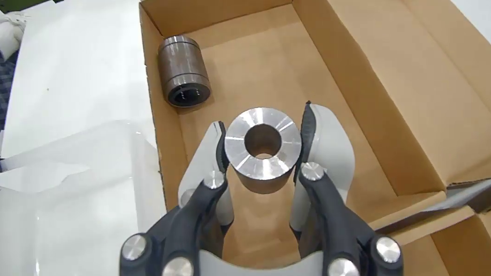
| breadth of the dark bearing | 5.0 cm |
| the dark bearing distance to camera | 23.8 cm |
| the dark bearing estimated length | 8.4 cm |
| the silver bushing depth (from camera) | 10.1 cm |
